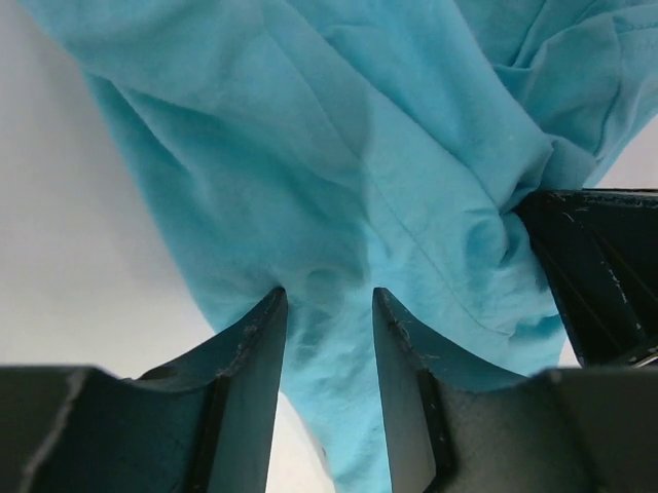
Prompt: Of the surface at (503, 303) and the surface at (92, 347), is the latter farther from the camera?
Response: no

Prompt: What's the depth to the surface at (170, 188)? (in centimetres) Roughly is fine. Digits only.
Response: 12

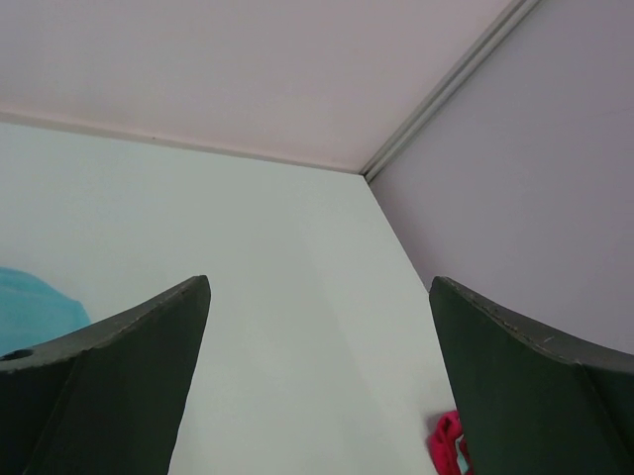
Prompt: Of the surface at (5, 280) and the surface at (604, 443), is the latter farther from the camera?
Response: no

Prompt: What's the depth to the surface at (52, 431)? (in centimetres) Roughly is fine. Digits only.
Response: 7

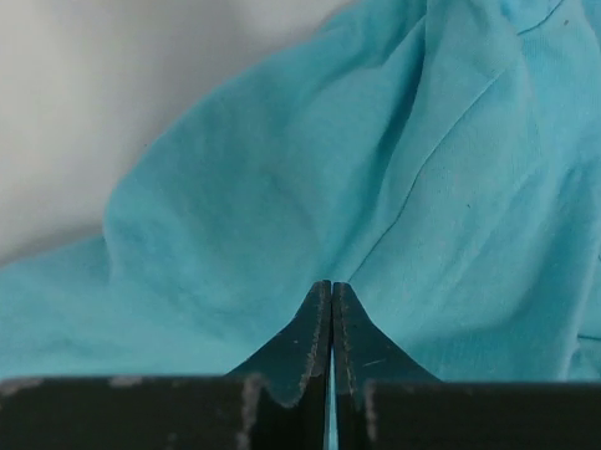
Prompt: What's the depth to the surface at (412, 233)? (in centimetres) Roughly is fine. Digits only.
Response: 16

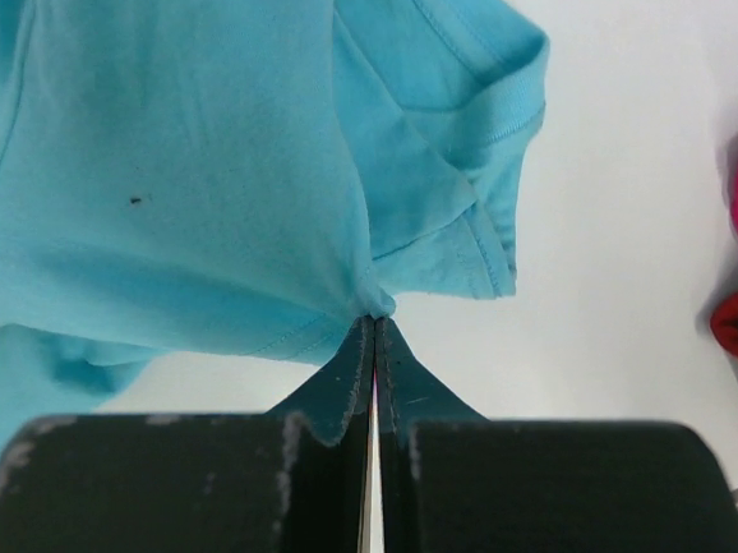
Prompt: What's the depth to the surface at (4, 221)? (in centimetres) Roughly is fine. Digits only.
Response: 15

